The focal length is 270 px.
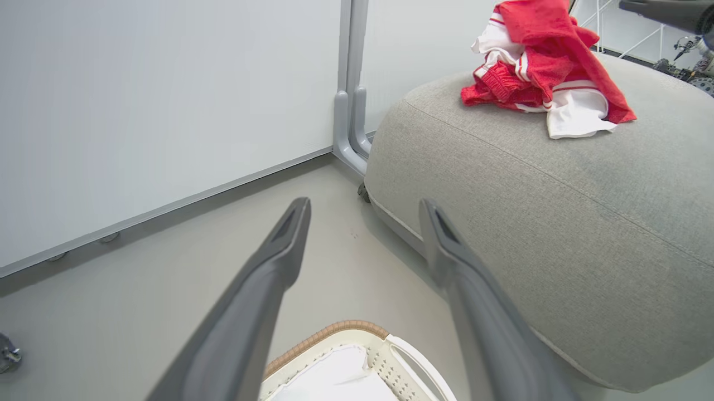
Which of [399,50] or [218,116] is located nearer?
[218,116]

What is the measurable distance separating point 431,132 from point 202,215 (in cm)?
56.4

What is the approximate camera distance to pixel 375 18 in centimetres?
66.2

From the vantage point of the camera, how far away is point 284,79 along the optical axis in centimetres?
59.4

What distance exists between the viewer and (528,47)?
389 millimetres

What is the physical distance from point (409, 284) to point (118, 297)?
56.9cm

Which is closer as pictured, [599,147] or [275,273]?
[275,273]

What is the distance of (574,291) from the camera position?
1.107ft

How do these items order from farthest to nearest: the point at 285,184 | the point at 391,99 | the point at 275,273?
the point at 391,99
the point at 285,184
the point at 275,273

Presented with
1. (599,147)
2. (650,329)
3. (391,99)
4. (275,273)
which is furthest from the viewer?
(391,99)

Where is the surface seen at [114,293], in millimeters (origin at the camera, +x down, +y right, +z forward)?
(197, -460, 492)

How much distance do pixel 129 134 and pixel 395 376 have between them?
0.575 m

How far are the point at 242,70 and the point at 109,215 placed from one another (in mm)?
379

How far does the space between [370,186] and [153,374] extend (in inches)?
19.48

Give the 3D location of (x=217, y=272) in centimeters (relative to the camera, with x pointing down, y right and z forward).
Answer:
(16.9, -28.6, 55.0)

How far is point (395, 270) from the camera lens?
0.599 meters

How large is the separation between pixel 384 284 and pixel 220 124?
477mm

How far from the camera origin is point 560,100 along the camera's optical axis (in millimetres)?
382

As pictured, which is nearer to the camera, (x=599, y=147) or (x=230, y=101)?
(x=599, y=147)

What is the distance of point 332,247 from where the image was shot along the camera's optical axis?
2.059 feet

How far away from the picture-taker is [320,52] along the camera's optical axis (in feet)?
2.020

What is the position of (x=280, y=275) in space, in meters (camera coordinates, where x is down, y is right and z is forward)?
(0.024, -0.021, 0.075)

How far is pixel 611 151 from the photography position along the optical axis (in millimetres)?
351
